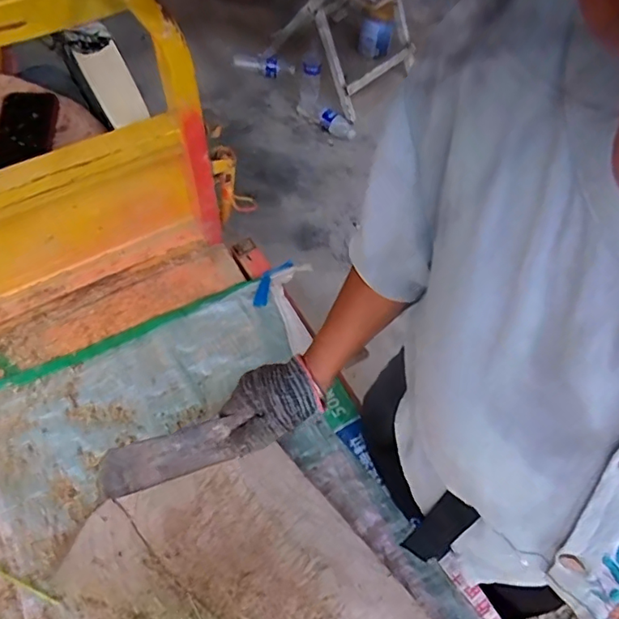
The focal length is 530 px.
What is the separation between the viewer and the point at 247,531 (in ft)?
2.142

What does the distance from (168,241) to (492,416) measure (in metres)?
0.680

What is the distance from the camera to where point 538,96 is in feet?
0.765

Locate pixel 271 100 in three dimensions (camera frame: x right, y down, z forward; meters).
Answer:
(-0.129, -0.713, 1.803)

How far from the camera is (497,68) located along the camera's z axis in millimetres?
244

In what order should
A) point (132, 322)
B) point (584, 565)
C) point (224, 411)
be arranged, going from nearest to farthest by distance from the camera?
point (584, 565) → point (224, 411) → point (132, 322)

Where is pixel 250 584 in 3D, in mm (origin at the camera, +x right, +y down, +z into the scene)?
(-69, 325, 624)

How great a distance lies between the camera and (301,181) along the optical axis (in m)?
1.653

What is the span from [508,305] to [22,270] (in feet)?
2.390

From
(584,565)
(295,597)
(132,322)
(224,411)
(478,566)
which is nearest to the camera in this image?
(584,565)

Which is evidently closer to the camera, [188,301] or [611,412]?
[611,412]

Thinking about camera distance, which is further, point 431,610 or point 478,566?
point 431,610

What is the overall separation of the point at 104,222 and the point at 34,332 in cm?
20.4

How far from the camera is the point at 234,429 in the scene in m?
0.561

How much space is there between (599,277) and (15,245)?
2.437 ft

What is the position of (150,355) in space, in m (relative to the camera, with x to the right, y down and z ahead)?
(-0.240, 0.069, 0.795)

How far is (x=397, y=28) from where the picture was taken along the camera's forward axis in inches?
70.68

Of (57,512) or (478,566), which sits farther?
(57,512)

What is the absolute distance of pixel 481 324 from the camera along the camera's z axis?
0.952ft

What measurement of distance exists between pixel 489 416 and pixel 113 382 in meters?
0.612

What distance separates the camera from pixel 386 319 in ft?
1.794

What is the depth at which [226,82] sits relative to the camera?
1.758 m

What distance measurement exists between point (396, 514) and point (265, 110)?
1.459 meters
